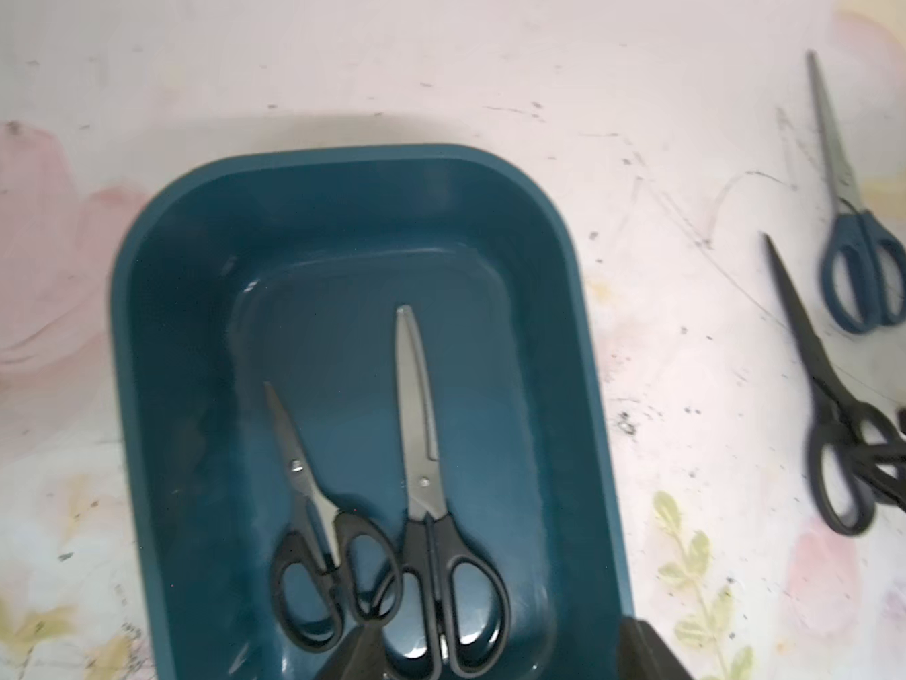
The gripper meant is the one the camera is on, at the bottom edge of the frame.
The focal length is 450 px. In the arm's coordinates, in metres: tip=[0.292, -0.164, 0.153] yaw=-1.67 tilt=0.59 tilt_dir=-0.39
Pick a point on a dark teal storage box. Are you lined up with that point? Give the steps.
Dark teal storage box: pixel (570, 350)
Spot straight below the gripper: (452, 530)
Offset right in the image ≈ 0.045 m
Offset up in the image ≈ 0.076 m
Image right, in the arm's axes = (cos(yaw), sin(yaw)) = (cos(-1.67), sin(-1.67)) = (-0.099, -0.995)
Image up, in the arm's axes = (-sin(yaw), cos(yaw)) = (0.995, -0.099)
Move = offset right × image right + offset up × image up = 0.045 × (-0.099, -0.995) + 0.076 × (0.995, -0.099) = (0.071, -0.052) m
Goal = tip + move = (0.292, -0.164) + (0.071, -0.052) = (0.363, -0.216) m
Distance to move = √(0.071² + (-0.052)²) = 0.088 m
Lined up (within 0.02 m)? 0.088 ≥ 0.02, so no
